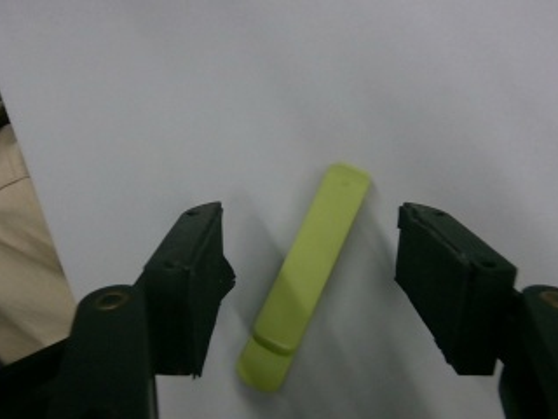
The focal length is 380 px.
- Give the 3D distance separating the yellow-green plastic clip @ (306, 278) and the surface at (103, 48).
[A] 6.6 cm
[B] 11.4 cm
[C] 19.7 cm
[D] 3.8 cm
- B
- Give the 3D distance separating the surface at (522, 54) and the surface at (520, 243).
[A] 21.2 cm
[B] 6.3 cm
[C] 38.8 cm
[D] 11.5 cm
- B
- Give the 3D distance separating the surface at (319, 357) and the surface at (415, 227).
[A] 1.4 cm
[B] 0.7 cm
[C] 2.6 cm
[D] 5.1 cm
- D
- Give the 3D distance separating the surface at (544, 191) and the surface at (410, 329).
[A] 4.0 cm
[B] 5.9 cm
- B
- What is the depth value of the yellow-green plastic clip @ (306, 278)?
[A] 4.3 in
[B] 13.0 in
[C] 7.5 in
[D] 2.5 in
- A
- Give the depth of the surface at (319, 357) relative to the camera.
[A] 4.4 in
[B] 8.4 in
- A
